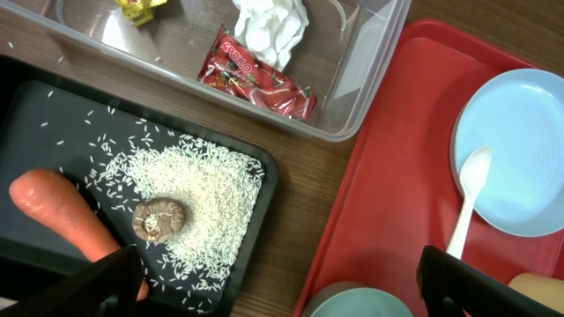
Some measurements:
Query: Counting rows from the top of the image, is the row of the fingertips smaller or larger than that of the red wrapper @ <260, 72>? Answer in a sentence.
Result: The row number is larger for the fingertips.
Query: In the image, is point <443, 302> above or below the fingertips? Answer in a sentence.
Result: In the image, point <443, 302> is below the fingertips.
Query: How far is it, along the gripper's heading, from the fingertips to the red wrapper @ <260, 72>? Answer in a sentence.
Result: That'd be 20.3 cm.
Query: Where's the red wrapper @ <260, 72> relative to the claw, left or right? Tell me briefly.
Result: Looks like left.
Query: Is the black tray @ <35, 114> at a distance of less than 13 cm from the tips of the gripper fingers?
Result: no
